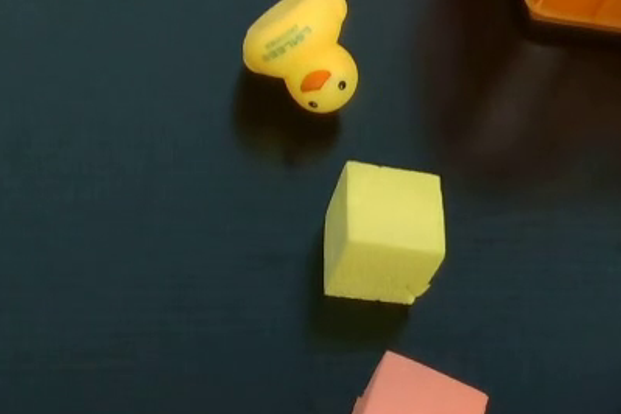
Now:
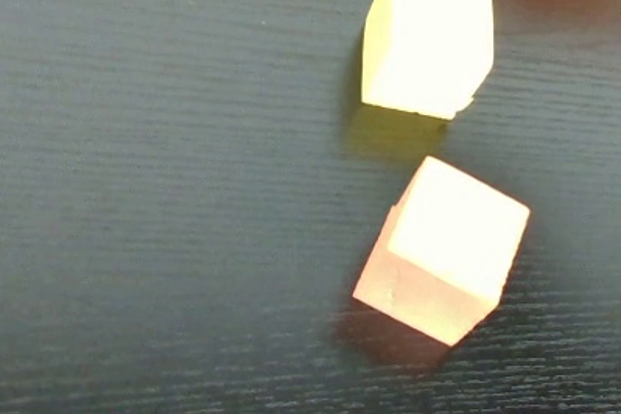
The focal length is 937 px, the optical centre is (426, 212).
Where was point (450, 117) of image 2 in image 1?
[410, 302]
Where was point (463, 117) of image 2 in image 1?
[422, 302]
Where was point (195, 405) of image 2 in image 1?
out of view
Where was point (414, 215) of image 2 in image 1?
[375, 413]
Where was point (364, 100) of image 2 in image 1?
[328, 293]
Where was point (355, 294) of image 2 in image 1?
out of view
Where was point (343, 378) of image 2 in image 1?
out of view
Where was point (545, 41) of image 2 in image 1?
[498, 221]
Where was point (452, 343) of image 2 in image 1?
out of view
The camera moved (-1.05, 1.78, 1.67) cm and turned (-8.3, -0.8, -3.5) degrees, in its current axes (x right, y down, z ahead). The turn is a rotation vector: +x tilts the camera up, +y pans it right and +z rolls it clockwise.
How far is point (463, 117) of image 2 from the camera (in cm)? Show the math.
Same point in image 1: (422, 302)
Lens distortion: small
Without the rotation = (422, 302) rotated by (8.3, 0.8, 3.5) degrees = (434, 166)
Parallax in y = 166 - 117 = 49 px
Pixels from centre = 166 - 212 = -46 px
Depth = (focal length * move down - pixels from centre * move ahead) / parallax = (937 * 1.78 - (-46) * 1.67) / 49 = (1667.86 - (-76.82)) / 49 = 1744.68 / 49 = 35.6 cm
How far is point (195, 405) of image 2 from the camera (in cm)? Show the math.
Same point in image 1: out of view, so can't triangulate
Estimated depth ≈ 26.9 cm
